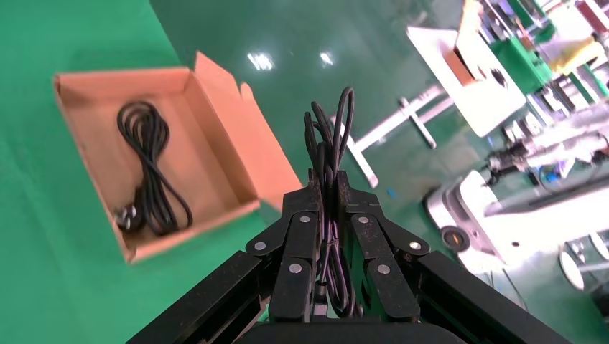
1. Looking at this photo, what's the depth of pixel (21,102)?
A: 63 cm B: 23 cm C: 14 cm D: 38 cm
D: 38 cm
2. please estimate depth for the box at (238,154)
A: 22 cm B: 10 cm C: 4 cm D: 48 cm
D: 48 cm
3. Which is the more faraway one, pixel (271,216) or pixel (39,155)?
A: pixel (271,216) B: pixel (39,155)
A: pixel (271,216)
4. Camera distance of pixel (589,288)?
A: 330 cm B: 807 cm C: 211 cm D: 516 cm
C: 211 cm
5. how far between pixel (589,288) and the box at (238,154)
A: 172 cm B: 68 cm C: 108 cm D: 273 cm
D: 273 cm
6. What is the distance between the camera and pixel (136,46)?
A: 81 cm B: 51 cm C: 129 cm D: 205 cm
B: 51 cm
